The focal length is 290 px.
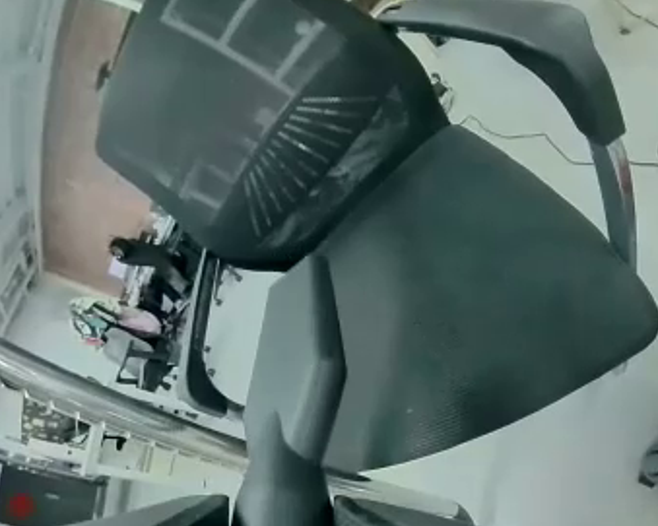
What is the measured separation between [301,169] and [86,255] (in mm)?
5192

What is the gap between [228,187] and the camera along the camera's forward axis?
0.56 m

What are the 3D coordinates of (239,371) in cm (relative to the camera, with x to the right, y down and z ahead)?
(-62.3, 74.5, 188.9)

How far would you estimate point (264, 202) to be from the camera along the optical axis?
1.866 ft

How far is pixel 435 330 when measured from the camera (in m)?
0.35

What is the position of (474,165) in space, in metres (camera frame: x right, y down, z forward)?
(0.214, -0.150, 0.438)

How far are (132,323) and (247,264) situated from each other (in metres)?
2.03

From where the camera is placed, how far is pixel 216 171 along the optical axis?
544 mm

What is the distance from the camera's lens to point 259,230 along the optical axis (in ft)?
1.94

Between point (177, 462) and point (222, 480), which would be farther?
point (177, 462)

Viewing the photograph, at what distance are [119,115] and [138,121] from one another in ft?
0.17

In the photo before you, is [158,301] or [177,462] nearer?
[177,462]

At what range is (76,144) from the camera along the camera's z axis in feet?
9.15

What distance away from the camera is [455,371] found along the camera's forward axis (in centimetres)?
30.5

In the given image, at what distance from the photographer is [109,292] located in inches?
184.03

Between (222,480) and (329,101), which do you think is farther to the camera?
(222,480)

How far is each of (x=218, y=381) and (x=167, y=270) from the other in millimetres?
1172

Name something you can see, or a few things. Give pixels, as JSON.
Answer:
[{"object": "dark tapered nozzle", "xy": [288, 476]}, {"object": "wand", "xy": [109, 393]}]
